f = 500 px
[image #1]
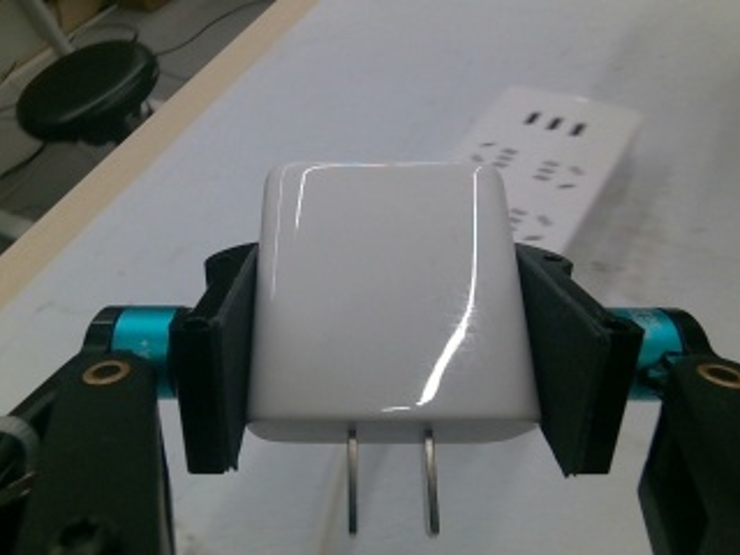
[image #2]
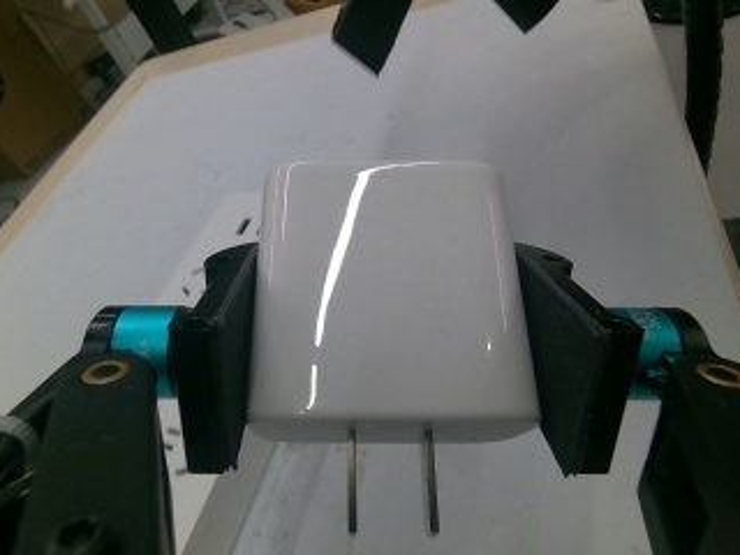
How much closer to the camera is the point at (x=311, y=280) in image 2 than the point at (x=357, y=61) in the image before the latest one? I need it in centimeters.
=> 35.7 cm
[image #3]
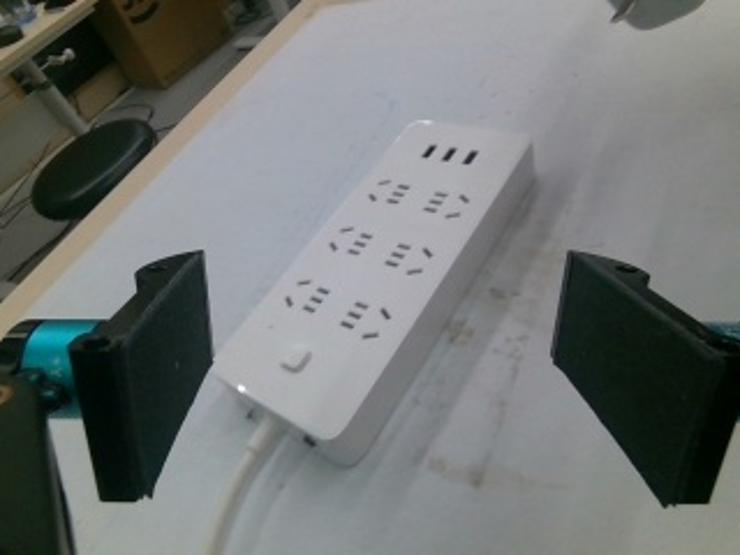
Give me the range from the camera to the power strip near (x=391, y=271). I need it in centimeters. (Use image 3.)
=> approximately 25.9 cm
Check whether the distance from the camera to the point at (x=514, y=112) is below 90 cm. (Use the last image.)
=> yes
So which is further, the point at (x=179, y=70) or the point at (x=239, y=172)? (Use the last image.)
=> the point at (x=179, y=70)
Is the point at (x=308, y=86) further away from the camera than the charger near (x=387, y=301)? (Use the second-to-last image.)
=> yes
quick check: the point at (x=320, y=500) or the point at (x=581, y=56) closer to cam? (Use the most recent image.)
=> the point at (x=320, y=500)
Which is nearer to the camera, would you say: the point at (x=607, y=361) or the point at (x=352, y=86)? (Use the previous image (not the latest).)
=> the point at (x=607, y=361)
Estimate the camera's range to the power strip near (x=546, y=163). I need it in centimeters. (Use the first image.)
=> approximately 29.3 cm
